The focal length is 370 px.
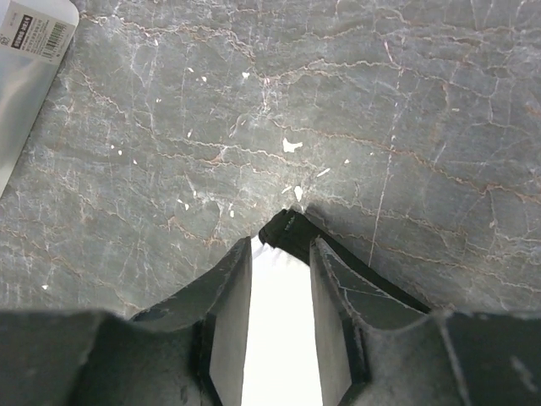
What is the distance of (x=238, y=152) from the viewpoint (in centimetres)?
20.5

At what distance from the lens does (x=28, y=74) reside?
0.241 meters

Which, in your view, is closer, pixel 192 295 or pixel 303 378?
pixel 192 295

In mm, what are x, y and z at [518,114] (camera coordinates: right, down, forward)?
(105, -37, 149)

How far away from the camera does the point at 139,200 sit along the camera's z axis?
23.8 cm

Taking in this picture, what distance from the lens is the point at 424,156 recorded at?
0.166m

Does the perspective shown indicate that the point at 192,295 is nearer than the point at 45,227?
Yes

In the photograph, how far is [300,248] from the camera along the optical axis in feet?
0.630

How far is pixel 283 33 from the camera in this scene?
187mm

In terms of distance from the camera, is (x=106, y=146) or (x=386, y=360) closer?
(x=386, y=360)

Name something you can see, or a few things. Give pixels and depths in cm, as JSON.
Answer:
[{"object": "narrow black cloth strip", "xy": [292, 231], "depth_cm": 19.3}]

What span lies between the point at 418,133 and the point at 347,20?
64 mm

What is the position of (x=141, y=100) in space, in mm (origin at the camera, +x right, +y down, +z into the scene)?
(-79, -63, 228)

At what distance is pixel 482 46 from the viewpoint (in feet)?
0.498

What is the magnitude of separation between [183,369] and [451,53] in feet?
0.541

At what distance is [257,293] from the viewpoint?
210 millimetres

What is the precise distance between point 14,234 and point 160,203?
0.488ft

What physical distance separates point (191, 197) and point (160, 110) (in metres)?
0.056
